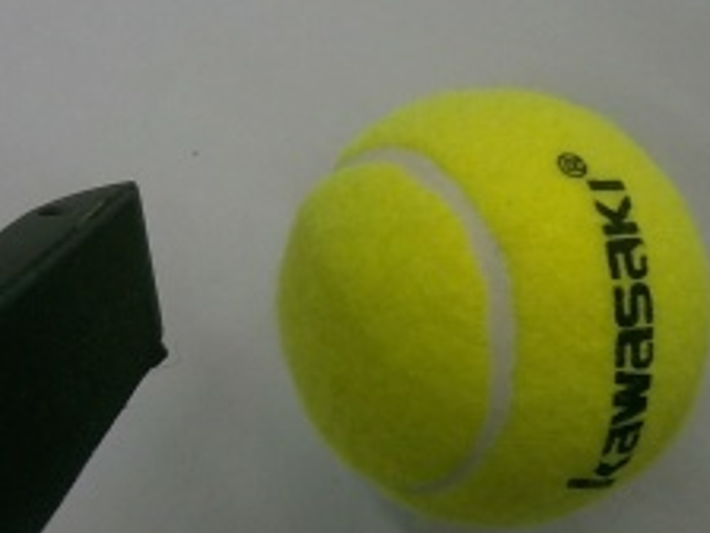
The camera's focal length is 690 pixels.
> camera to the yellow-green tennis ball seen at (496,271) distance pls
8 cm
> I need the width of the yellow-green tennis ball seen at (496,271).
6 cm
